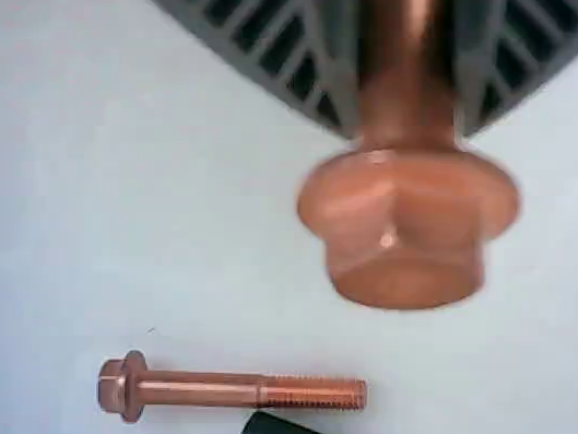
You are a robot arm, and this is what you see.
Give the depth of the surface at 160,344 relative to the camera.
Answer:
11.5 inches
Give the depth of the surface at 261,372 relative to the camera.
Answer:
11.7 inches
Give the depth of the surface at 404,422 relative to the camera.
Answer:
11.9 inches
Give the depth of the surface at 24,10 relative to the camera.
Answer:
11.7 inches
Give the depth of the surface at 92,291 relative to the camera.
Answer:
11.4 inches
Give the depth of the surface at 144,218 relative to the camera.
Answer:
11.8 inches
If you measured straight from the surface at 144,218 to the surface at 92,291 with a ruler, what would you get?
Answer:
2.1 inches
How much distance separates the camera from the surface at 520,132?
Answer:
13.1 inches
